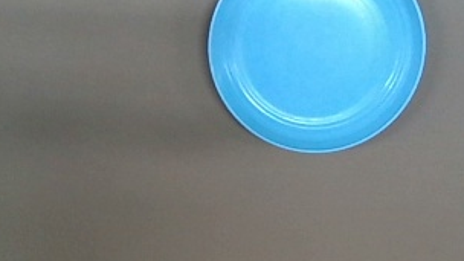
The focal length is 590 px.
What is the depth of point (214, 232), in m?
0.62
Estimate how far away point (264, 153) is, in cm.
59.4
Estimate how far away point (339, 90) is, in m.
0.56
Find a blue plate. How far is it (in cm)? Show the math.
Location: (316, 28)
Opposite edges: (209, 45), (426, 45)
Size in pixels = 426 - 209 = 217 px
Actual size ≈ 19.8 cm
Depth = focal length · actual size / size in pixels = 590 · 19.8 / 217 = 53.8 cm
